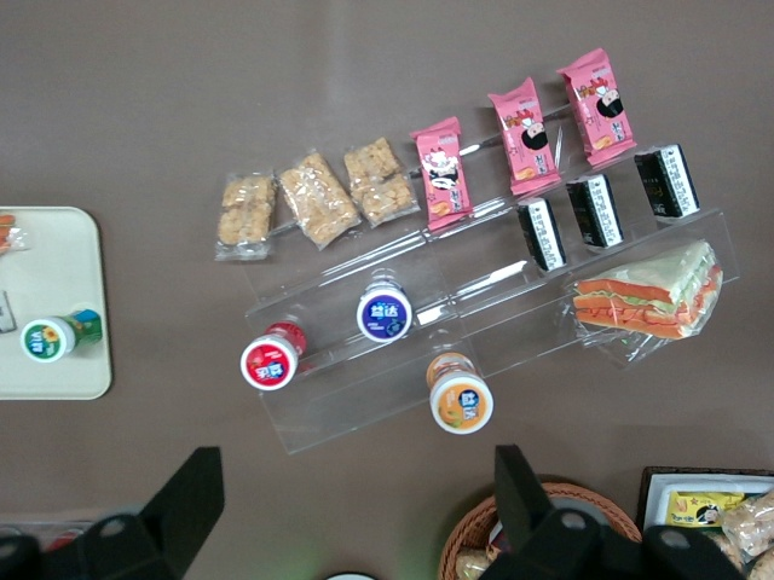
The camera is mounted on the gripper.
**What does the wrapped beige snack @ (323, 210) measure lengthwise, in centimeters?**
10.4 centimetres

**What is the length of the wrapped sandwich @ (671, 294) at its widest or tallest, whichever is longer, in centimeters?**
13.2 centimetres

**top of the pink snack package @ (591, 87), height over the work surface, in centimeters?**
6.2 centimetres

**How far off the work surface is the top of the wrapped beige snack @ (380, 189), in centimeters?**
5.8 centimetres

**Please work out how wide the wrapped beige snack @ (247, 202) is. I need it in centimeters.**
6.4 centimetres

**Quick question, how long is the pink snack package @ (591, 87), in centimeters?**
12.3 centimetres

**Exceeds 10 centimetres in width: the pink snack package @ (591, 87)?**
no

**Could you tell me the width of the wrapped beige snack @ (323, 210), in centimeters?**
7.1 centimetres

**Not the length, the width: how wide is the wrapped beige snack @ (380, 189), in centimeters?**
6.7 centimetres

